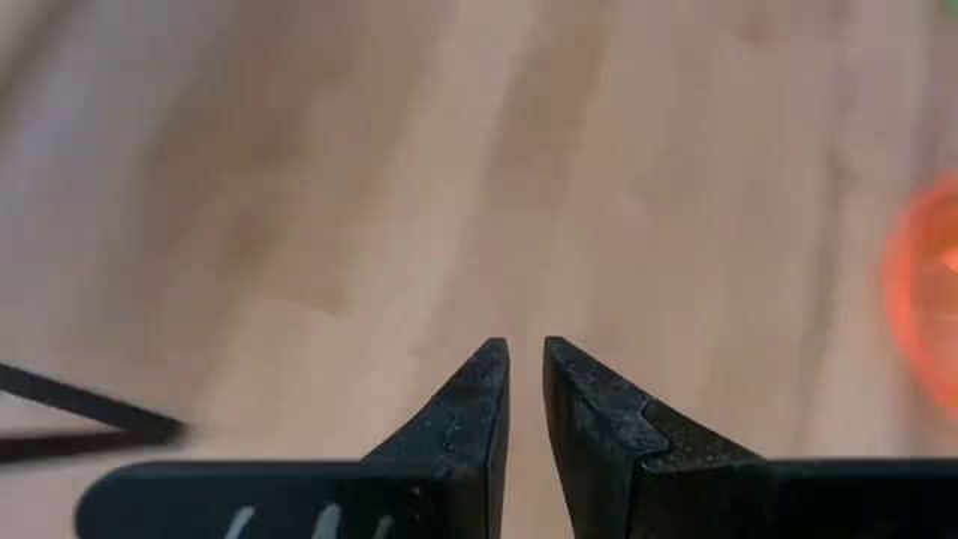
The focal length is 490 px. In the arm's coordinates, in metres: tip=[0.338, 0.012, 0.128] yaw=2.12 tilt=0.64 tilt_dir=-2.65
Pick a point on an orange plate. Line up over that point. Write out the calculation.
Orange plate: at (922, 246)
Going straight down, the gripper lands at: (494, 391)
Offset right in the image ≈ 0.230 m
Offset up in the image ≈ 0.073 m
Image right, in the arm's axes = (cos(yaw), sin(yaw)) = (cos(2.12), sin(2.12)) = (-0.522, 0.853)
Image up, in the arm's axes = (-sin(yaw), cos(yaw)) = (-0.853, -0.522)
Move = offset right * image right + offset up * image up = 0.230 * (-0.522, 0.853) + 0.073 * (-0.853, -0.522) = (-0.182, 0.158) m
New position = tip + move = (0.338, 0.012) + (-0.182, 0.158) = (0.156, 0.170) m
Distance to move = sqrt((-0.182)^2 + 0.158^2) = 0.241 m
Lined up to begin with (within 0.02 m)? 0.241 >= 0.02, so no
